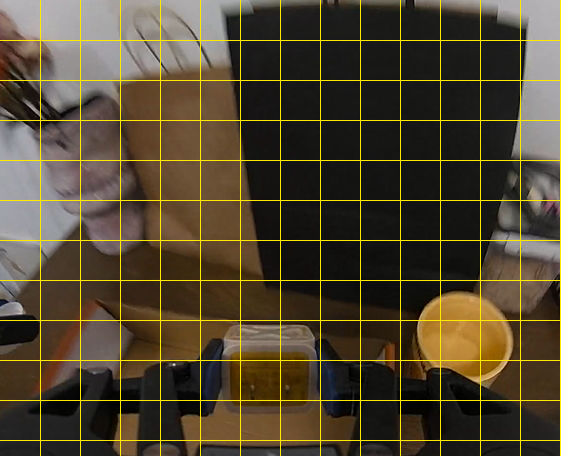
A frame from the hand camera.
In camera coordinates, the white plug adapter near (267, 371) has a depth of 11.9 cm.
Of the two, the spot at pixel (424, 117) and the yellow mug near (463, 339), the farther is the yellow mug near (463, 339).
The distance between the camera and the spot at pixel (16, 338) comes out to 15.8 cm.
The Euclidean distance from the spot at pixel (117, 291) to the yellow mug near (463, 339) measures 45.0 cm.
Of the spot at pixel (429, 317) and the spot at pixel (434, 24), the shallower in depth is the spot at pixel (434, 24).
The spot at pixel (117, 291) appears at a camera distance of 47.8 cm.
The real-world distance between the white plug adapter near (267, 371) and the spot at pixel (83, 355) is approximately 31.8 cm.
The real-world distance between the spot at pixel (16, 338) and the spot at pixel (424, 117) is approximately 32.6 cm.
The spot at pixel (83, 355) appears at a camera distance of 33.8 cm.
